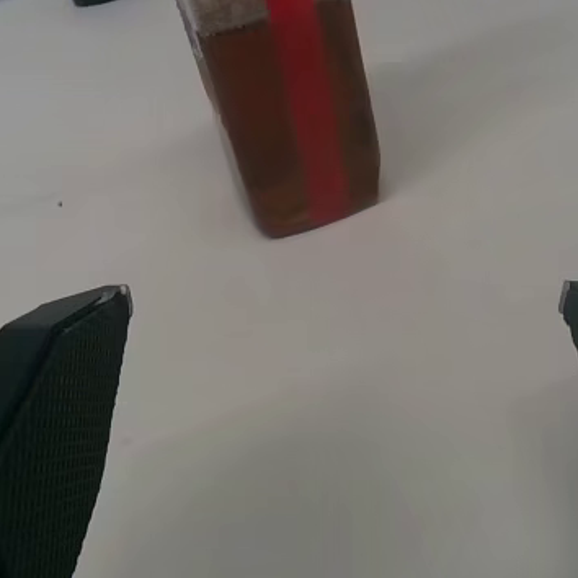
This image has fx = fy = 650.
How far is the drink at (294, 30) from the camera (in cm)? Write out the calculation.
True size ≈ 4.3 cm
Opposite edges: (191, 49), (355, 19)
Apparent size = √((355 - 191)² + (49 - 19)²) = 167 px
Depth = focal length · true size / apparent size = 650 · 4.3 / 167 = 16.7 cm
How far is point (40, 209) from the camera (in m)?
0.240
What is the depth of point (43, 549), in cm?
6.8
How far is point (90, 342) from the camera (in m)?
0.086
